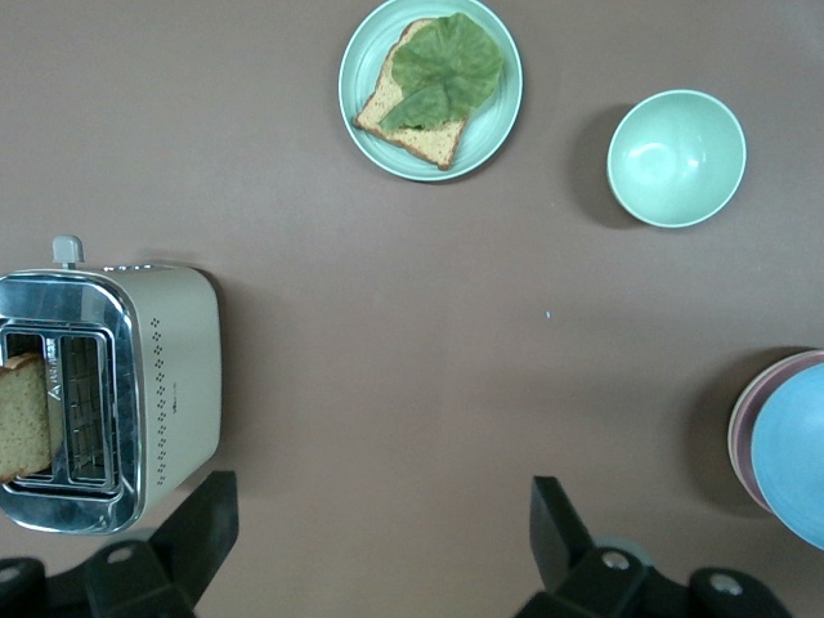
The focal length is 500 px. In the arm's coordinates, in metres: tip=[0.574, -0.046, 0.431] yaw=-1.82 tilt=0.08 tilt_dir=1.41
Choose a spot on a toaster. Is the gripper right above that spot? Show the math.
Toaster: pixel (126, 335)
Where the gripper would land: (435, 332)
Offset right in the picture ≈ -0.268 m
Offset up in the picture ≈ 0.022 m
Picture right, in the arm's axes = (cos(yaw), sin(yaw)) = (cos(-1.82), sin(-1.82)) = (-0.247, -0.969)
Picture up, in the arm's axes = (-sin(yaw), cos(yaw)) = (0.969, -0.247)
Move = offset right × picture right + offset up × picture up = -0.268 × (-0.247, -0.969) + 0.022 × (0.969, -0.247) = (0.088, 0.254) m
Target = tip + move = (0.574, -0.046) + (0.088, 0.254) = (0.662, 0.208) m
Distance to move = √(0.088² + 0.254²) = 0.269 m
Lined up (within 0.02 m)? 0.269 ≥ 0.02, so no
